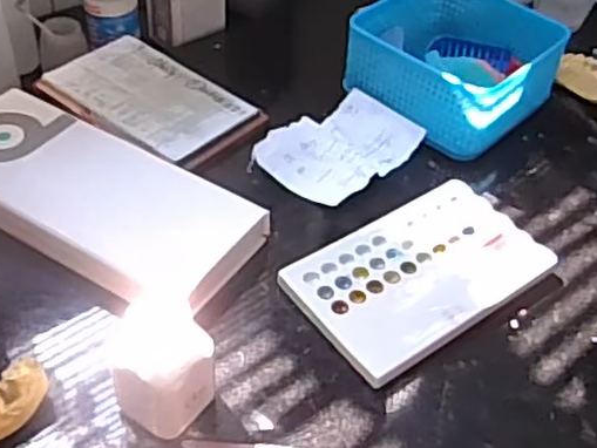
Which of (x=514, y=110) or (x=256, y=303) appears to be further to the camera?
(x=514, y=110)

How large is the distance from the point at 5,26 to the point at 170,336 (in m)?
0.323

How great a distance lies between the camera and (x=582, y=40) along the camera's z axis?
0.782 metres

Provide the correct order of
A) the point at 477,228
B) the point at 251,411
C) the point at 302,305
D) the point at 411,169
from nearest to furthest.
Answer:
the point at 251,411 → the point at 302,305 → the point at 477,228 → the point at 411,169

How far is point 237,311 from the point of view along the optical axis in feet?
1.536

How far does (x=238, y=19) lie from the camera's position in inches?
27.98

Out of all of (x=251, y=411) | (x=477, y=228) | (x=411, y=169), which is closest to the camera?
(x=251, y=411)

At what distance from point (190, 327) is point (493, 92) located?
0.930ft

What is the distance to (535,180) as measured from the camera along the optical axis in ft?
1.881

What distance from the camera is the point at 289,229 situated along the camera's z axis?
536 mm

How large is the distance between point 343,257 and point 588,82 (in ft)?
0.976

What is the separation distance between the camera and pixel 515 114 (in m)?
0.599

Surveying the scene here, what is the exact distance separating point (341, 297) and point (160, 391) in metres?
0.134

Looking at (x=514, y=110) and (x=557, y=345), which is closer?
(x=557, y=345)

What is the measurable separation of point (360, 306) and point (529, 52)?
0.979 feet

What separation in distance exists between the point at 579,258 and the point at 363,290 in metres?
0.157

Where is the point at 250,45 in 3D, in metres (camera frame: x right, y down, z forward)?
(-0.045, -0.168, 0.737)

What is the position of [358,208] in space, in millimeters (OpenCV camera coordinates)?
(41, -11, 537)

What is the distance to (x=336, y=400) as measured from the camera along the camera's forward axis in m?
0.427

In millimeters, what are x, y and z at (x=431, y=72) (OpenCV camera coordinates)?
(96, -110, 561)

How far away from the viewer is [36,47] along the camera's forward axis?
0.644 meters

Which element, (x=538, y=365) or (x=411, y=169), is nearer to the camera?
(x=538, y=365)

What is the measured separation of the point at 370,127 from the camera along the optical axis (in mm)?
597
